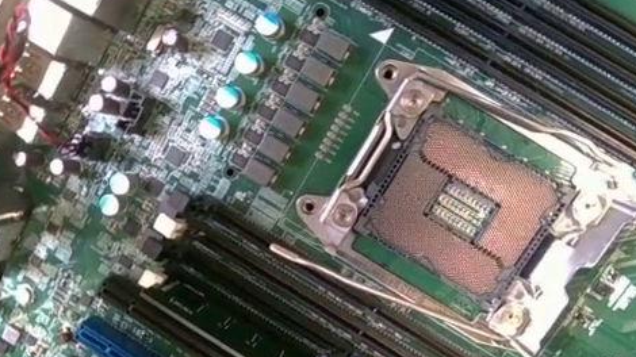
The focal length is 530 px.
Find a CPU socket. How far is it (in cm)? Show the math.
Location: (459, 208)
Opposite edges: (387, 163), (530, 254)
Size in pixels = sqrt((530 - 387)**2 + (254 - 163)**2) = 169 px
Physical size ~ 6.0 cm
Depth = focal length * physical size / size in pixels = 530 * 6.0 / 169 = 18.8 cm
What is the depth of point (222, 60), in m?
0.196
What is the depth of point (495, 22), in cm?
17.8
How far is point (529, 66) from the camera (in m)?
0.180
